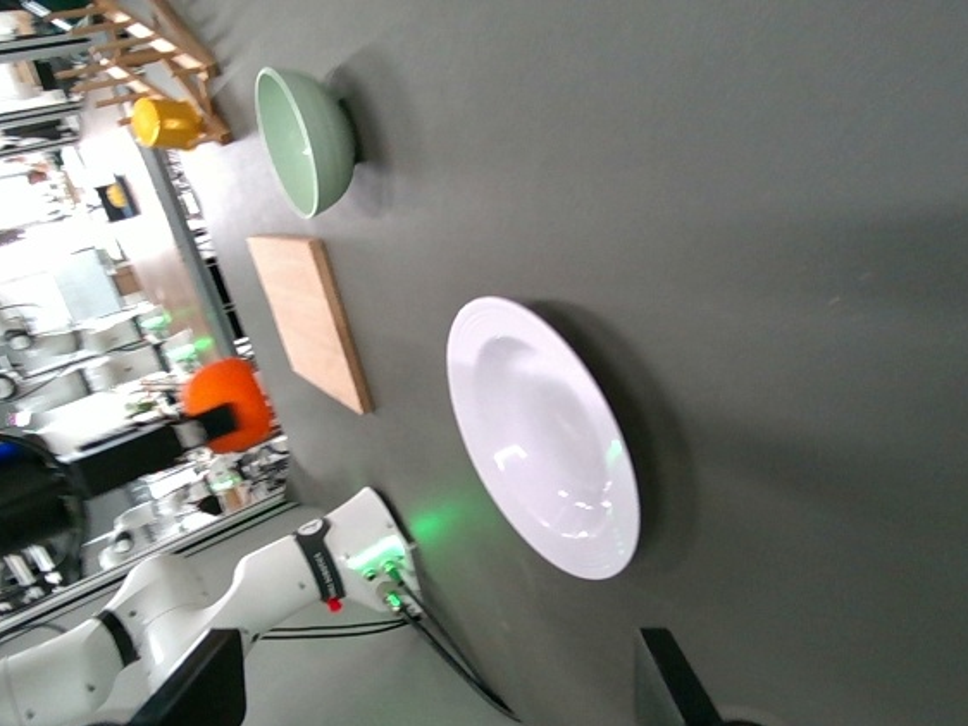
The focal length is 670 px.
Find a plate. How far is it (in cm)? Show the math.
Position in the image: (536, 420)
Endpoints: (474, 301), (611, 575)
Size in pixels = sqrt((611 - 474)^2 + (575 - 301)^2) = 306 px
Physical size: about 21.3 cm
Depth = focal length * physical size / size in pixels = 670 * 21.3 / 306 = 46.6 cm
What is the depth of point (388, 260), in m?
0.658
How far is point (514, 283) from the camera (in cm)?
48.1
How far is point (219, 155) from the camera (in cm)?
108.3
